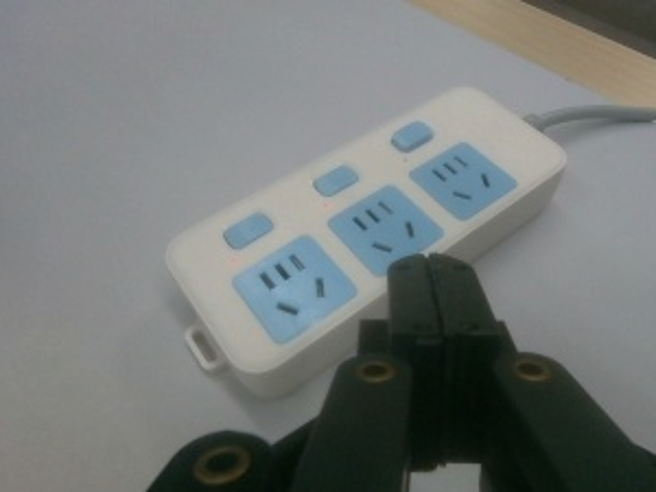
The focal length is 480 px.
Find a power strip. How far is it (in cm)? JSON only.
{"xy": [427, 189], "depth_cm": 19.8}
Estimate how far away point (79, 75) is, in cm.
28.6
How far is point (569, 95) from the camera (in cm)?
28.6
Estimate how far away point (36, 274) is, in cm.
20.8
